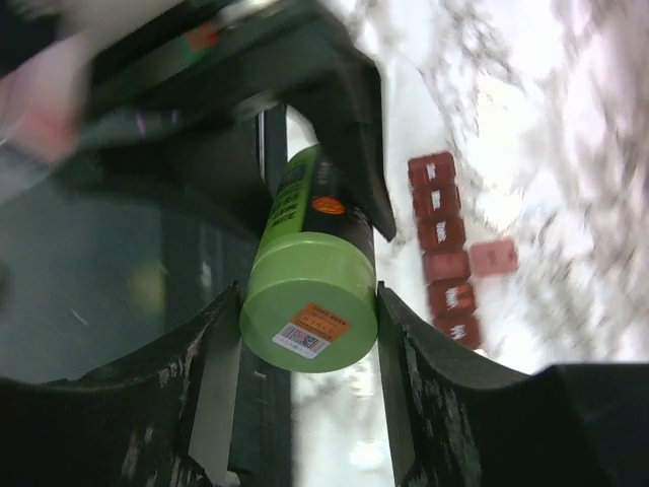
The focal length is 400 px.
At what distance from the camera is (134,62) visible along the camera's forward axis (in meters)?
0.10

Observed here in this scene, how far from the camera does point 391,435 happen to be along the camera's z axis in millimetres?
121

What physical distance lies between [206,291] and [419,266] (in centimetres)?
23.1

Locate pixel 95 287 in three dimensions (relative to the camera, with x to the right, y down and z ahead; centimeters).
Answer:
(-28.4, 5.2, 48.5)

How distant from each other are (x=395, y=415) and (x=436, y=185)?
27.0 centimetres

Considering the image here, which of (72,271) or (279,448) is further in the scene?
(72,271)

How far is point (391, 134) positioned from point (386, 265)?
0.421ft

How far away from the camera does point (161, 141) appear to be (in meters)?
0.15

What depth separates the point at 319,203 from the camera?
0.17 metres

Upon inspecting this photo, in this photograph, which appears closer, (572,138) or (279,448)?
(572,138)

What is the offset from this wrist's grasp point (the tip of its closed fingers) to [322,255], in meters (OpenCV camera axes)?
(0.005, -0.016, -0.011)

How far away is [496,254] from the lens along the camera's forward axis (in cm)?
31.3

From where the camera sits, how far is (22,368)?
51.4cm

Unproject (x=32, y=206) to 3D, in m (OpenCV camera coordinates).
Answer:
(-0.398, -0.053, 0.532)

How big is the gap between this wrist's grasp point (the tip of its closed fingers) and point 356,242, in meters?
0.03

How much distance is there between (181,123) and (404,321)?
121 millimetres

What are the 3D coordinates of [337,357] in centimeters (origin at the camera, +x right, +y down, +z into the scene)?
(0.4, 4.2, 14.9)

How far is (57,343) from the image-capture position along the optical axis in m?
0.50

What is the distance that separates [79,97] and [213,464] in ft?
0.35

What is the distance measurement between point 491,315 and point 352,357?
24.2 cm

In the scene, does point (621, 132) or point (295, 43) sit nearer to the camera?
point (295, 43)

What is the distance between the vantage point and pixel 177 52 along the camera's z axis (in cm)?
10.2

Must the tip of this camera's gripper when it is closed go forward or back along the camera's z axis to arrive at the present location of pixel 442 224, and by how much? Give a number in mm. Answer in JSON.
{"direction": "forward", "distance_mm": 198}

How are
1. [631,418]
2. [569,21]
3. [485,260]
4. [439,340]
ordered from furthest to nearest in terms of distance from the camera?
[569,21] → [485,260] → [439,340] → [631,418]

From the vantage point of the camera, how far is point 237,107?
17.1 centimetres

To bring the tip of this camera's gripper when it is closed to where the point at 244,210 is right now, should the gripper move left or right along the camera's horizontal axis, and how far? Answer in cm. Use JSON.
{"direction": "left", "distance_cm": 3.3}

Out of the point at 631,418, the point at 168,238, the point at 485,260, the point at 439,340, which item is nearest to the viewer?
the point at 631,418
